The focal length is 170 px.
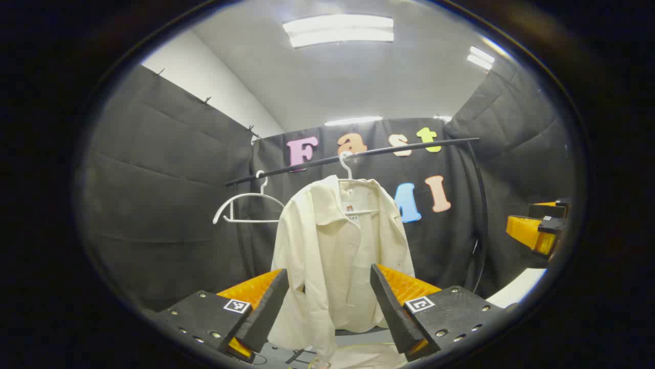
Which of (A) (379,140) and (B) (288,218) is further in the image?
(A) (379,140)

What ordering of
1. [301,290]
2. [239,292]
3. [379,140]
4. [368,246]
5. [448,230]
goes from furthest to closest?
[379,140] → [448,230] → [368,246] → [301,290] → [239,292]

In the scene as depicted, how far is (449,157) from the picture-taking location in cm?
97.1

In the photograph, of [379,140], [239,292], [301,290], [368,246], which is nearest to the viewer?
[239,292]

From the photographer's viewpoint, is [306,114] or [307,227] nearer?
[307,227]

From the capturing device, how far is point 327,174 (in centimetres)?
125.6

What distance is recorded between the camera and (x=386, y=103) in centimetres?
236.0

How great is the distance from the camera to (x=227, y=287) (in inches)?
29.22

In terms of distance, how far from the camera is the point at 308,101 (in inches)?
92.99

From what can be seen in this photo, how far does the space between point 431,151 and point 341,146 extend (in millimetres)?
744

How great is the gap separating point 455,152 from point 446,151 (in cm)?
7.6

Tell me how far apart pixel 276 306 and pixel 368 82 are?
8.971 feet

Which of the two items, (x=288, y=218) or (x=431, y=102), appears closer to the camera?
(x=288, y=218)

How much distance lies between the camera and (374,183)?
51.0cm

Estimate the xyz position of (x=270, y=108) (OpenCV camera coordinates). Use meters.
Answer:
(-0.984, -1.520, 2.447)

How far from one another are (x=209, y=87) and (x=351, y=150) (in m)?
1.659

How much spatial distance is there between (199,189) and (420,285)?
1.151 meters

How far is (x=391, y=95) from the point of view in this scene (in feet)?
7.104

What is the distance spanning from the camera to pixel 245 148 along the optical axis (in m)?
1.412

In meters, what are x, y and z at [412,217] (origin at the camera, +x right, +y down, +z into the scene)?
(0.591, 0.248, 1.001)

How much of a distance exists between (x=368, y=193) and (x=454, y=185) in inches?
34.58

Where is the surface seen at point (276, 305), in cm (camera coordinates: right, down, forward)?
(-4.1, 11.0, 9.4)

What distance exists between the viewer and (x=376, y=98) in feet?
7.466
